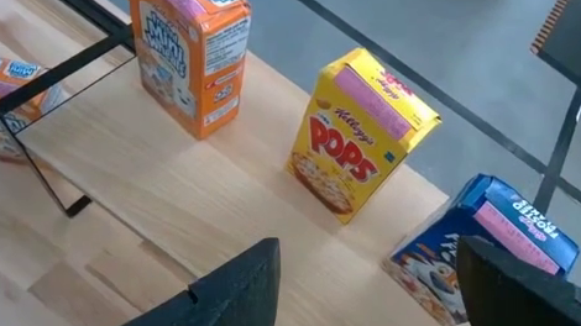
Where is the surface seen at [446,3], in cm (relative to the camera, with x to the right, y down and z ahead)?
(92.1, -94.1, 230.8)

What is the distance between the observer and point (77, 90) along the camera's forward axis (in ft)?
1.178

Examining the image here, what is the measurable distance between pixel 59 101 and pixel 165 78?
0.329 ft

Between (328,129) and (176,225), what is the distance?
0.437ft

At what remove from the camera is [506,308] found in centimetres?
7.4

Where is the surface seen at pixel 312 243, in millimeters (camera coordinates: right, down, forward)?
(18, 65, 317)

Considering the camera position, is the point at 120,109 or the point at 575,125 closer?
the point at 120,109

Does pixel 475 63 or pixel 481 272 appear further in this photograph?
pixel 475 63

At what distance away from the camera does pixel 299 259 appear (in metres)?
0.308

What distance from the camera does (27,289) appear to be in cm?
39.6

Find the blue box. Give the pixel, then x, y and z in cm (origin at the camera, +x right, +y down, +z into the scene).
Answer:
(439, 248), at (9.8, 5.6, 25.2)

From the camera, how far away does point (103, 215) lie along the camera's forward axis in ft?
1.461

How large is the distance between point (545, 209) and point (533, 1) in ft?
5.365

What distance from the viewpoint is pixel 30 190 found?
1.455ft

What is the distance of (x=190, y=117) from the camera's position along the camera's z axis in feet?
1.063

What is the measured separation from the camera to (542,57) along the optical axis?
2.254 m

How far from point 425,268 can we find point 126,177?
232 millimetres

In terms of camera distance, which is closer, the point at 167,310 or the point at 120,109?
the point at 167,310
